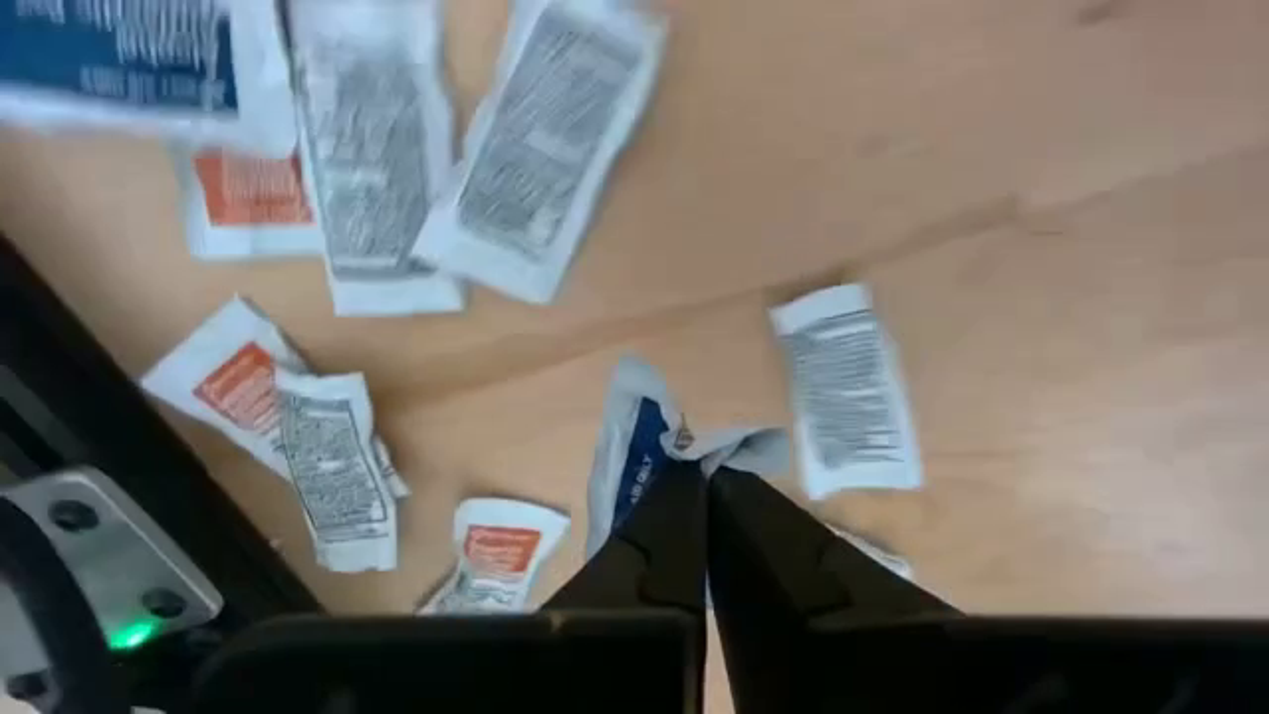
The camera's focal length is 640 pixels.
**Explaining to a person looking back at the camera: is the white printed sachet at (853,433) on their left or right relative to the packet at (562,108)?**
left

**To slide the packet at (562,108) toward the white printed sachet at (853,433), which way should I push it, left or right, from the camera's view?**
right

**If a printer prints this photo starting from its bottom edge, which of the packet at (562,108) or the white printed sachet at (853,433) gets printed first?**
the white printed sachet

